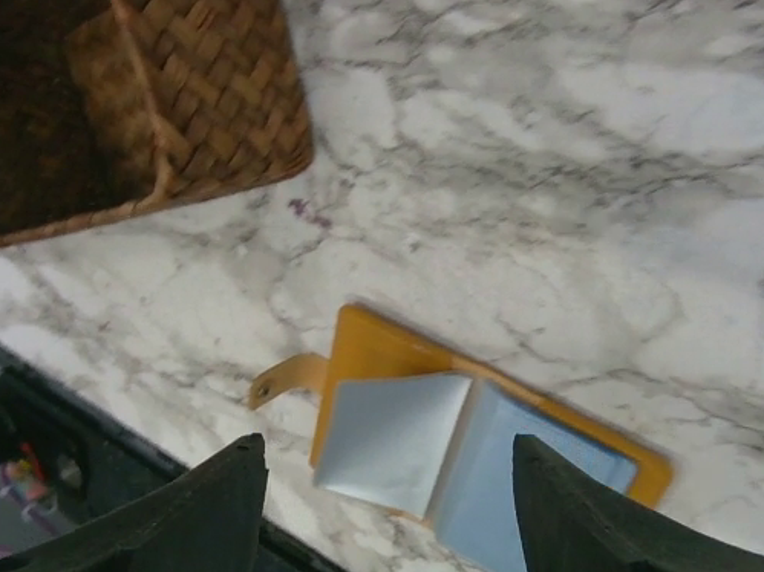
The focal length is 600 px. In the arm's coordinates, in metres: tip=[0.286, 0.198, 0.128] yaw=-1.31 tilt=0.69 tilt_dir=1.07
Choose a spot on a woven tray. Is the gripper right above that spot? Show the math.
Woven tray: pixel (77, 112)
Where the gripper would land: (544, 316)
Gap right in the picture: about -0.263 m
Gap up in the picture: about 0.080 m
Picture right, in the arm's axes = (cos(yaw), sin(yaw)) = (cos(-1.31), sin(-1.31)) = (0.258, -0.966)
Picture up, in the arm's axes = (-sin(yaw), cos(yaw)) = (0.966, 0.258)
Move = gap right * picture right + gap up * picture up = -0.263 * (0.258, -0.966) + 0.080 * (0.966, 0.258) = (0.009, 0.275) m
New position = tip + move = (0.286, 0.198) + (0.009, 0.275) = (0.295, 0.473) m
Length of the move = sqrt(0.009^2 + 0.275^2) = 0.275 m
Lined up (within 0.02 m)? 0.275 >= 0.02, so no
